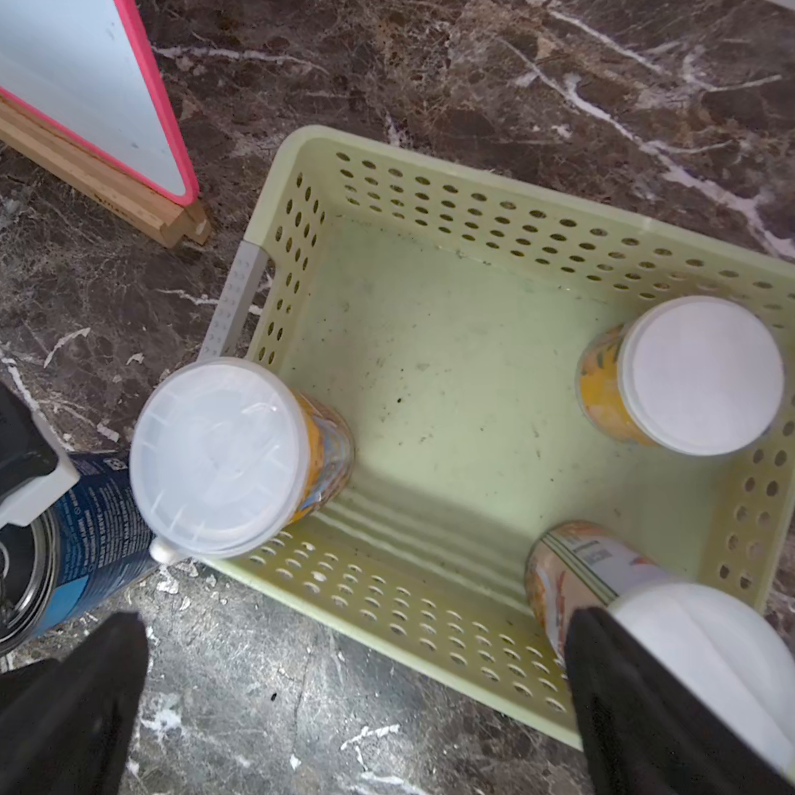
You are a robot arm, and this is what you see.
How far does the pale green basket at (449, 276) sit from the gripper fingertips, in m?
0.248
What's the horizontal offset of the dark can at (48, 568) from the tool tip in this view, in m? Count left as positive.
0.135
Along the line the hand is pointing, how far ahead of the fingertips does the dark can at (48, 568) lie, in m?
0.091
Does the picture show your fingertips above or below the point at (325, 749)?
above
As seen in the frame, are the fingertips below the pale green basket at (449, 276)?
yes
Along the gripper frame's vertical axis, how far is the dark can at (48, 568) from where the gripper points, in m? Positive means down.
0.084
